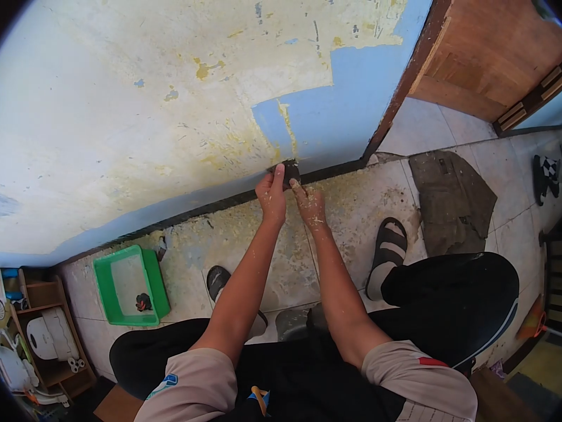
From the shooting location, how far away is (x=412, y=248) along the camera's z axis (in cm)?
63.7

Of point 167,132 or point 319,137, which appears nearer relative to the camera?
point 167,132

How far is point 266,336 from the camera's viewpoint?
0.67m

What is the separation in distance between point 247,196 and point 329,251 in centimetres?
33.8

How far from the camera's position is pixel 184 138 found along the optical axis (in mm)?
284

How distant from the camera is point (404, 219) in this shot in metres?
0.65

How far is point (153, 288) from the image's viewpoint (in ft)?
2.12

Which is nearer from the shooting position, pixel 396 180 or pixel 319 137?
pixel 319 137

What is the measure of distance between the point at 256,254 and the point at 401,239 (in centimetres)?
46.6

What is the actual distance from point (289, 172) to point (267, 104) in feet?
0.80

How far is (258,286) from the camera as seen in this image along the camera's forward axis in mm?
419

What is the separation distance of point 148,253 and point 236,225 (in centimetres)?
37.4

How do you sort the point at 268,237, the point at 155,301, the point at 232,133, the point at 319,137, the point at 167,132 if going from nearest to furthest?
1. the point at 167,132
2. the point at 232,133
3. the point at 319,137
4. the point at 268,237
5. the point at 155,301

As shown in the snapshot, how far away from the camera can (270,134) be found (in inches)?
13.69

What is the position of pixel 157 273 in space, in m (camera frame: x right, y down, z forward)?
(-0.481, 0.239, 0.712)

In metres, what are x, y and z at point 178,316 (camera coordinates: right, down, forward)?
(-0.420, 0.425, 0.730)

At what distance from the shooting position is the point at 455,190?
611 millimetres

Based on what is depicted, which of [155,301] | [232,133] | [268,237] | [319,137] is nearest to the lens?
[232,133]

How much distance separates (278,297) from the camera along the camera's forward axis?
2.240 feet

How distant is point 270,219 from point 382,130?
1.085 ft

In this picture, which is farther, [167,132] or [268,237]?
[268,237]

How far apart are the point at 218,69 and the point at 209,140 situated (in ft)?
0.47

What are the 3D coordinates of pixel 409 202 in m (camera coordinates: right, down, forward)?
(0.448, -0.030, 0.658)
